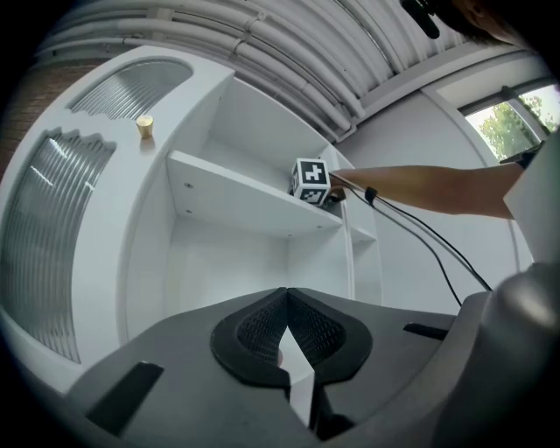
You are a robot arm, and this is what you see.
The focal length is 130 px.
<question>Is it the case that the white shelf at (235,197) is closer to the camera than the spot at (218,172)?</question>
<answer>Nope</answer>
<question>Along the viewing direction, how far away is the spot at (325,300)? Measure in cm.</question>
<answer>8.2 centimetres</answer>
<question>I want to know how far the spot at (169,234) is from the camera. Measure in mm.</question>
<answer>261 millimetres</answer>
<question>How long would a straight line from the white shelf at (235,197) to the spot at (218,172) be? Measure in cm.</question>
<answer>6.4 centimetres</answer>
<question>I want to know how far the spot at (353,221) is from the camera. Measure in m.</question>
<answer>0.604 metres</answer>
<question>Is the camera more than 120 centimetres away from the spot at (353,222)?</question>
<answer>Nope</answer>
